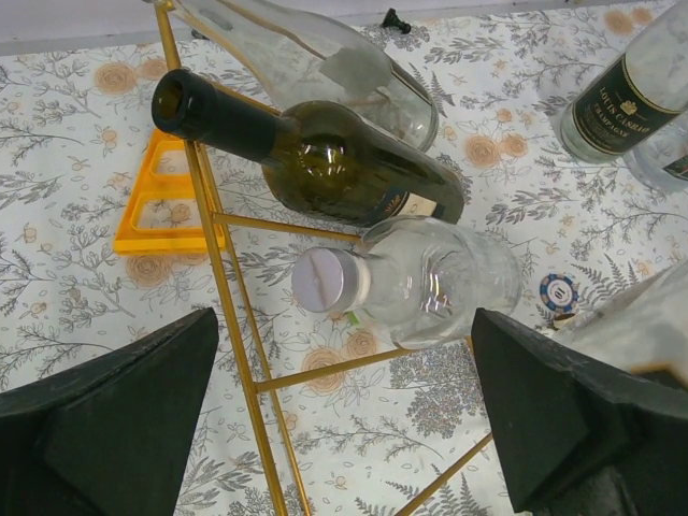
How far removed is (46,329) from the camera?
0.390m

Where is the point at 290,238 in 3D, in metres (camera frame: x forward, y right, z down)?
(0.444, -0.051, -0.019)

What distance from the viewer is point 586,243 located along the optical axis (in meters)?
0.489

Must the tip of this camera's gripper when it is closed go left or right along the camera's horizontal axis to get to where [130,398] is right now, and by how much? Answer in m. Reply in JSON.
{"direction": "left", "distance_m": 0.042}

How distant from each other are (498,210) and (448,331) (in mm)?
223

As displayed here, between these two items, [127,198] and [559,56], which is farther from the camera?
[559,56]

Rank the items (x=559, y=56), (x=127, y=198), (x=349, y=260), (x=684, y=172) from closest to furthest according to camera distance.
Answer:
(x=349, y=260)
(x=127, y=198)
(x=684, y=172)
(x=559, y=56)

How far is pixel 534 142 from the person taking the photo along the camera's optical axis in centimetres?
51.8

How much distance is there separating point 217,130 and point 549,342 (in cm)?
17.4

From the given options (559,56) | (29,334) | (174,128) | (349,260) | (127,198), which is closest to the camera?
(174,128)

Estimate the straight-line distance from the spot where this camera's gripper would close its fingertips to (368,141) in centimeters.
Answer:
16.9

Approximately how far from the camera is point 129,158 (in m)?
0.446

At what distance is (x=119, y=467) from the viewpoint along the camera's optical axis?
88mm

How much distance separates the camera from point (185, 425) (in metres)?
0.124

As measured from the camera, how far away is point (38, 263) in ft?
1.329

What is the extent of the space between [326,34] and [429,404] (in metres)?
0.315

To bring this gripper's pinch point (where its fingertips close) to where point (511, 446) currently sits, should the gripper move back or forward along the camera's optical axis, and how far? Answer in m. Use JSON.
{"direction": "back", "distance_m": 0.034}

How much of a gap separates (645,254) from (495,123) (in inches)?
8.58

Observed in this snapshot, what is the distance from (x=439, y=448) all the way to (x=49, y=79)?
514 millimetres

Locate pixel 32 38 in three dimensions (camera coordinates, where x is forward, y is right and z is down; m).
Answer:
(0.471, -0.317, -0.224)

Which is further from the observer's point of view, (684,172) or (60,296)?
(684,172)

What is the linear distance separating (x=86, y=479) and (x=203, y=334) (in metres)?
0.064

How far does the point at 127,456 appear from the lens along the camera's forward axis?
91mm

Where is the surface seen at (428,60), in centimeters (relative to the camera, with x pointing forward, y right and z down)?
(53.1, 9.7, -22.7)

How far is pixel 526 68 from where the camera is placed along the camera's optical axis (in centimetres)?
54.8

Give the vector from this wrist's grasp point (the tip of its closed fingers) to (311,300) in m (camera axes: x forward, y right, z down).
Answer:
(0.082, -0.016, 0.001)

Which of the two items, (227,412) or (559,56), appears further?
(559,56)
